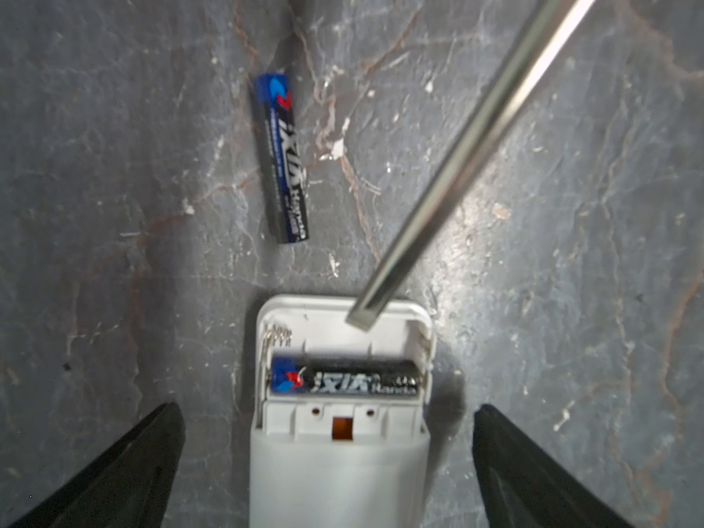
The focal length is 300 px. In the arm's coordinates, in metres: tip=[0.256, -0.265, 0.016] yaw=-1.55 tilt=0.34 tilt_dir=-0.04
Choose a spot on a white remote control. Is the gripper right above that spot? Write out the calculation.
White remote control: at (335, 480)
Where the gripper would land: (322, 426)
Offset right in the image ≈ 0.004 m
Offset up in the image ≈ -0.009 m
Image right, in the arm's axes = (cos(yaw), sin(yaw)) = (cos(-1.55), sin(-1.55)) = (0.021, -1.000)
Image up, in the arm's axes = (-sin(yaw), cos(yaw)) = (1.000, 0.021)
Move = offset right × image right + offset up × image up = 0.004 × (0.021, -1.000) + (-0.009) × (1.000, 0.021) = (-0.009, -0.004) m
Target = tip + move = (0.256, -0.265) + (-0.009, -0.004) = (0.247, -0.269) m
Length of the move = √((-0.009)² + (-0.004)²) = 0.010 m
Lined up (within 0.02 m)? 0.010 < 0.02, so yes
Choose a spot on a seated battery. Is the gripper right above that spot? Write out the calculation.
Seated battery: at (348, 379)
Where the gripper would land: (322, 426)
Offset right in the image ≈ 0.007 m
Offset up in the image ≈ 0.019 m
Image right, in the arm's axes = (cos(yaw), sin(yaw)) = (cos(-1.55), sin(-1.55)) = (0.021, -1.000)
Image up, in the arm's axes = (-sin(yaw), cos(yaw)) = (1.000, 0.021)
Move = offset right × image right + offset up × image up = 0.007 × (0.021, -1.000) + 0.019 × (1.000, 0.021) = (0.019, -0.007) m
Target = tip + move = (0.256, -0.265) + (0.019, -0.007) = (0.275, -0.272) m
Length of the move = √(0.019² + (-0.007)²) = 0.02025 m
Lined up (within 0.02 m)? 0.02025 ≥ 0.02, so no
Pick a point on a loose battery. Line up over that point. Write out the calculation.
Loose battery: at (282, 160)
Where the gripper would land: (322, 426)
Offset right in the image ≈ -0.010 m
Offset up in the image ≈ 0.076 m
Image right, in the arm's axes = (cos(yaw), sin(yaw)) = (cos(-1.55), sin(-1.55)) = (0.021, -1.000)
Image up, in the arm's axes = (-sin(yaw), cos(yaw)) = (1.000, 0.021)
Move = offset right × image right + offset up × image up = -0.010 × (0.021, -1.000) + 0.076 × (1.000, 0.021) = (0.076, 0.012) m
Target = tip + move = (0.256, -0.265) + (0.076, 0.012) = (0.332, -0.253) m
Length of the move = √(0.076² + 0.012²) = 0.077 m
Lined up before moving (within 0.02 m)? 0.077 ≥ 0.02, so no
